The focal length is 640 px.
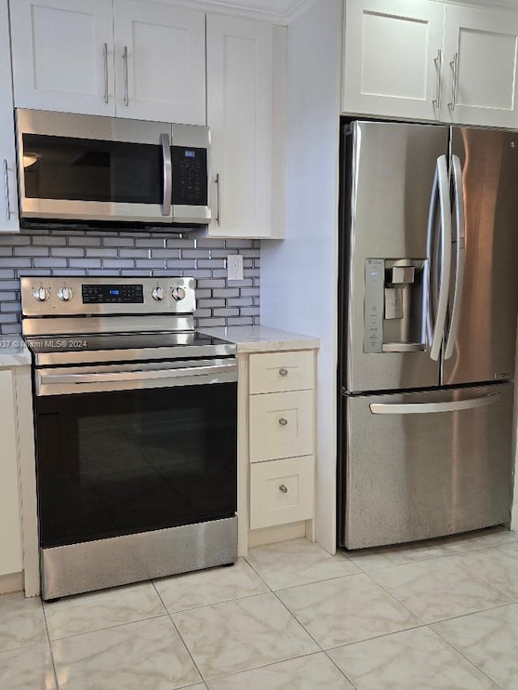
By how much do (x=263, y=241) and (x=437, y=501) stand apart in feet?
4.71

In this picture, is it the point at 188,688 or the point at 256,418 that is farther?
the point at 256,418

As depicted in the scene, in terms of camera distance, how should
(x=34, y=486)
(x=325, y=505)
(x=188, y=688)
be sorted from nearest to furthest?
(x=188, y=688)
(x=34, y=486)
(x=325, y=505)

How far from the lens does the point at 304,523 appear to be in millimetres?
2772

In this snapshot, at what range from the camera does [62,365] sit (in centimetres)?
217

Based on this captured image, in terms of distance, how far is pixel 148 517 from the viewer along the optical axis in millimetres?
2372

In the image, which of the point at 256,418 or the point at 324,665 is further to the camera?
the point at 256,418

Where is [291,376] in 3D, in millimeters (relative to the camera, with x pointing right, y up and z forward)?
(133, -127, 2594)

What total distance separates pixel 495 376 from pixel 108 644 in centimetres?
184

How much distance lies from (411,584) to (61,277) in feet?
6.04

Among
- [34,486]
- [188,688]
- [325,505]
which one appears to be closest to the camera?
[188,688]

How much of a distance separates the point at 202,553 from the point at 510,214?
1.85 metres

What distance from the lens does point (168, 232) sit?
2905mm

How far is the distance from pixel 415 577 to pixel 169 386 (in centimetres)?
118

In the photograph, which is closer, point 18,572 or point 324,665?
point 324,665

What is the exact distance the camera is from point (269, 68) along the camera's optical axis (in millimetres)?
2761

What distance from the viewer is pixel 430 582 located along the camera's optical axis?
2.39m

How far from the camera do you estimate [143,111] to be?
8.40 ft

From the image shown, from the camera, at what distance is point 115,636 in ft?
6.70

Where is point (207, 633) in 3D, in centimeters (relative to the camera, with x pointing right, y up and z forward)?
(-16, -93, 206)

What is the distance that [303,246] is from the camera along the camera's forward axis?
2701 millimetres

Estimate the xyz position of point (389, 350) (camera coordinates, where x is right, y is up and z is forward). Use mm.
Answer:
(515, -20, 2518)

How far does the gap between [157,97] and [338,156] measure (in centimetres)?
78
